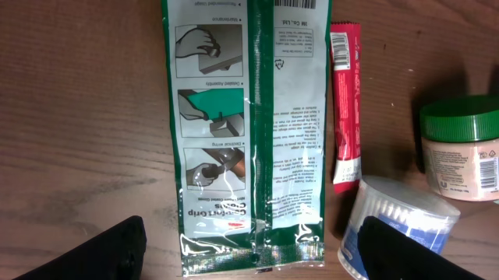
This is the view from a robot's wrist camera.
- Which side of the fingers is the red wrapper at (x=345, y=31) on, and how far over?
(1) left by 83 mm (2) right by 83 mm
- (2)
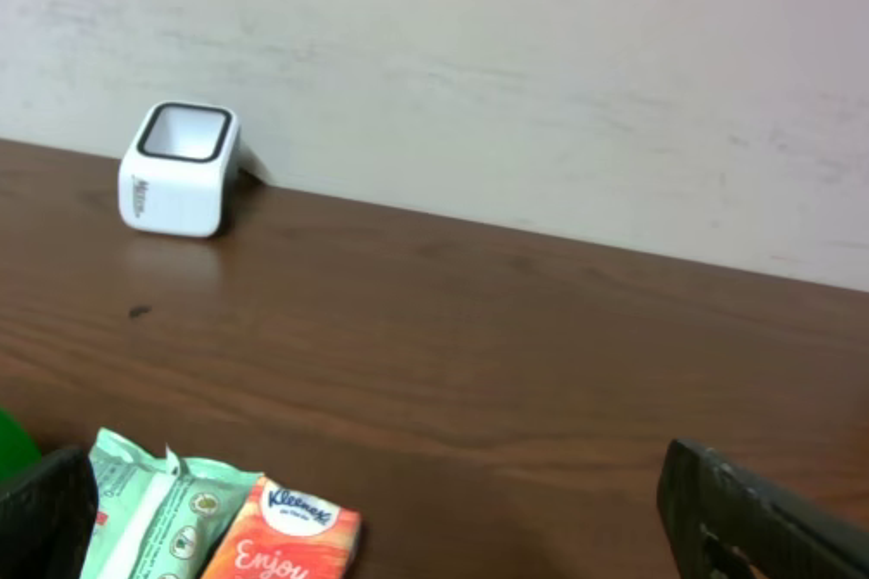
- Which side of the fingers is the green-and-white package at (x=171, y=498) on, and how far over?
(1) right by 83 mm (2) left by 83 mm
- (2)
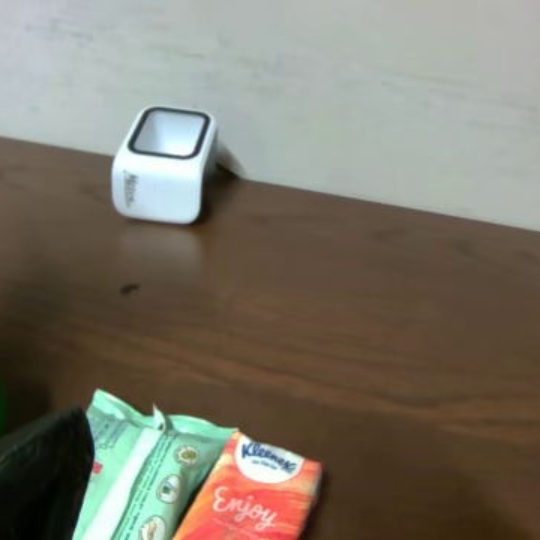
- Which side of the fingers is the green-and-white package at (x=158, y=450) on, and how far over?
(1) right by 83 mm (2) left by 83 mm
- (2)
